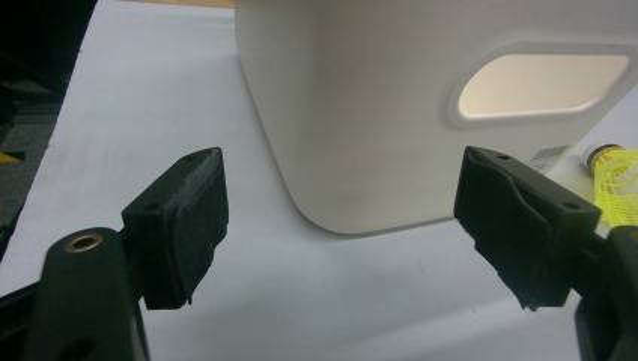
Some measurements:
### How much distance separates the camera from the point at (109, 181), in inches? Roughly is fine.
7 inches.

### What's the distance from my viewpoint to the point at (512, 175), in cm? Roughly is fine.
9 centimetres.

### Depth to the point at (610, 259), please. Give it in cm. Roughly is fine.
6 centimetres.

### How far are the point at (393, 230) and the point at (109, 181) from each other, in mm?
165 millimetres.

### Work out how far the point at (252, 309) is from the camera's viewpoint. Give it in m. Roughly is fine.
0.15 metres.

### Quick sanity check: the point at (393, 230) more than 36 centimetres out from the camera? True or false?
False.

